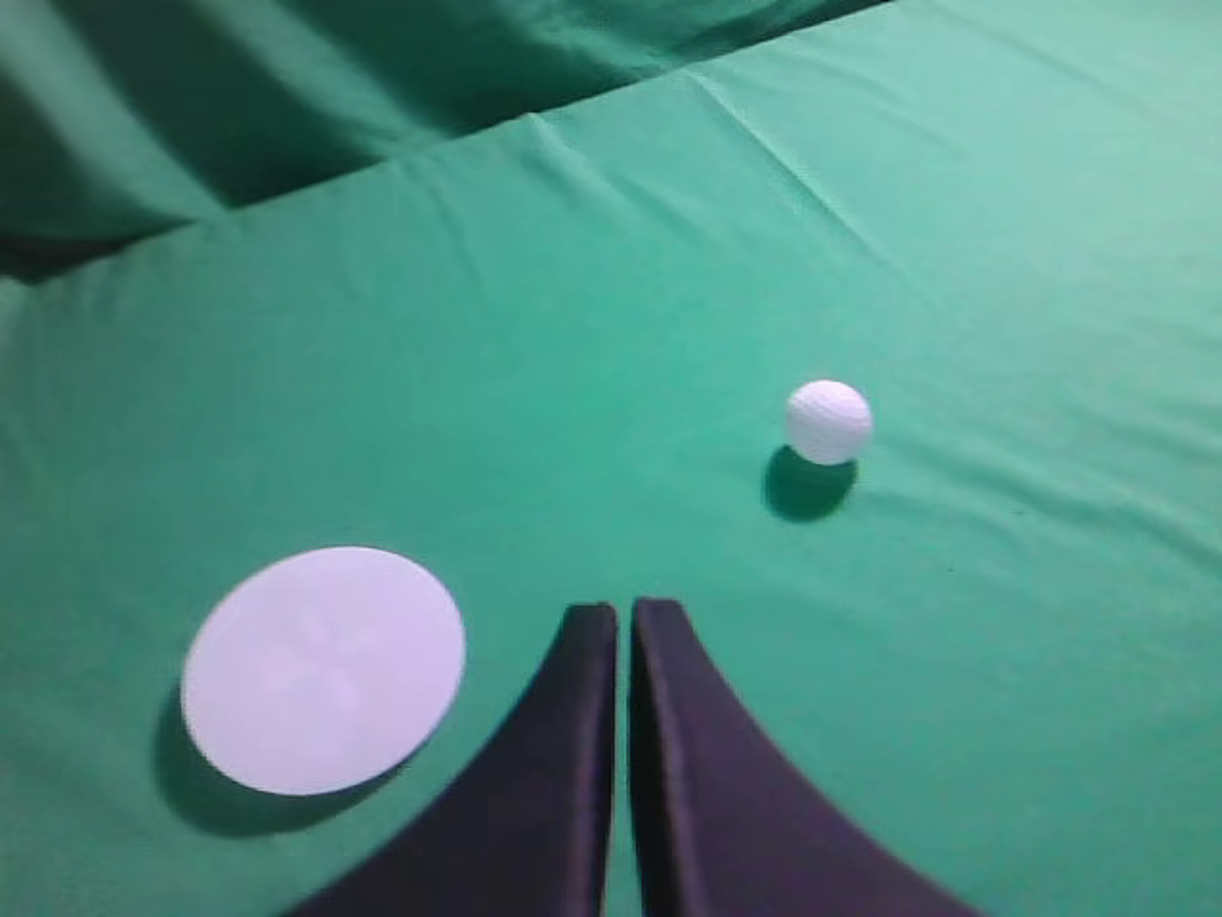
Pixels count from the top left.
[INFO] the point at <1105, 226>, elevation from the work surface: 0.0 cm
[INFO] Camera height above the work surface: 35.4 cm
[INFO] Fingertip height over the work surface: 24.6 cm
